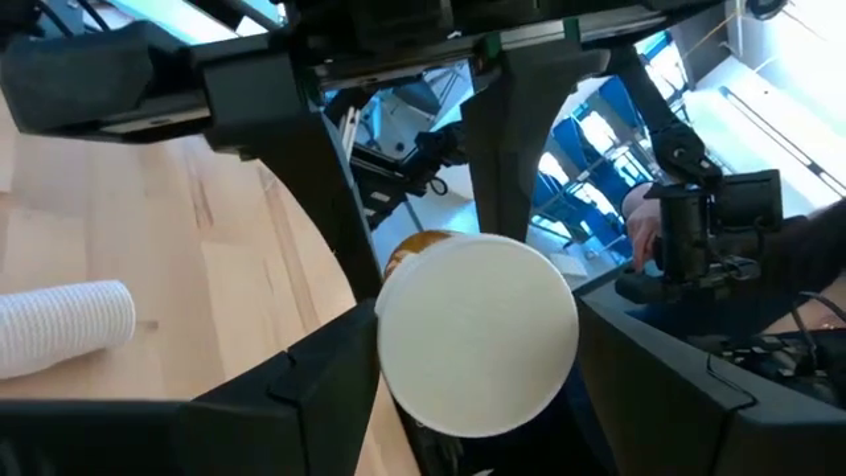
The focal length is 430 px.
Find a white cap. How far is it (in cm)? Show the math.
Location: (476, 331)
Edge pixels: (469, 234), (487, 436)
Apparent span = sqrt((487 - 469)^2 + (436 - 234)^2) = 203 px
Physical span: about 4.6 cm
Depth = focal length * physical span / apparent span = 430 * 4.6 / 203 = 9.7 cm
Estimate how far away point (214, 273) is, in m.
0.424
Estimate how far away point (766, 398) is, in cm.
5.8
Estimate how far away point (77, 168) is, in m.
0.387
